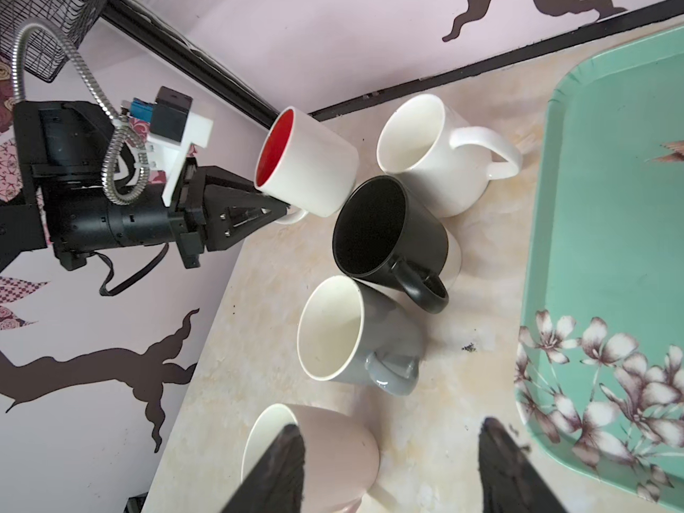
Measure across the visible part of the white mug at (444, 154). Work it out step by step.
Physical size ≈ 11.3 cm
Edges: (395, 111), (484, 189)
Apparent size = √((484 − 395)² + (189 − 111)²) = 118 px
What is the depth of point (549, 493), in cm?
6.8
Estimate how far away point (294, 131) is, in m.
0.33
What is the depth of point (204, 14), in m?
0.58
